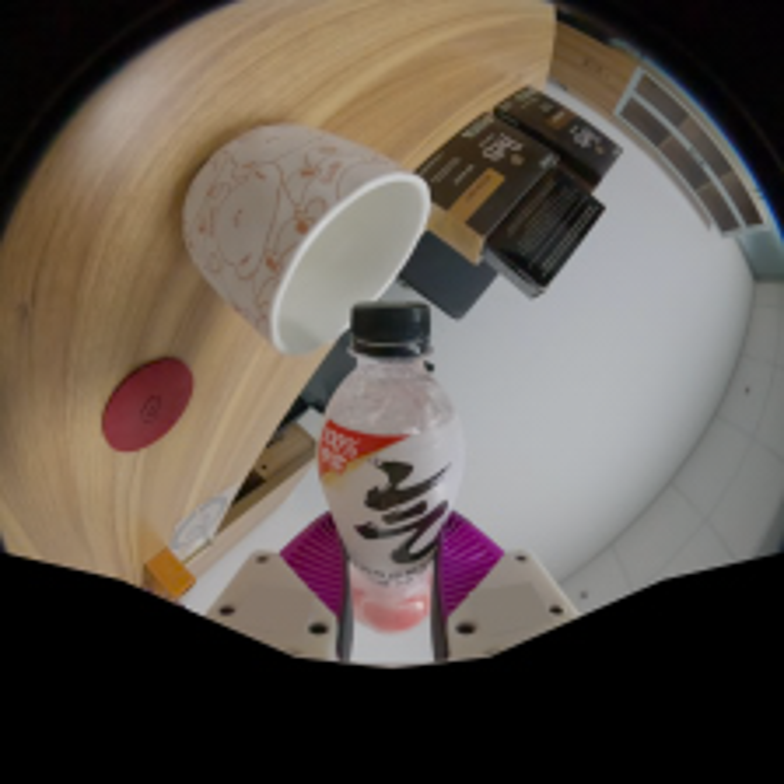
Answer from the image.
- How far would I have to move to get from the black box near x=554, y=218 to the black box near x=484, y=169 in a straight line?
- About 8.2 cm apart.
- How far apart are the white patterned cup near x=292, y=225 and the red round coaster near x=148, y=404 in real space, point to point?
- Straight line: 18.3 cm.
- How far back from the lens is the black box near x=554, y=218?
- Around 22.7 cm.
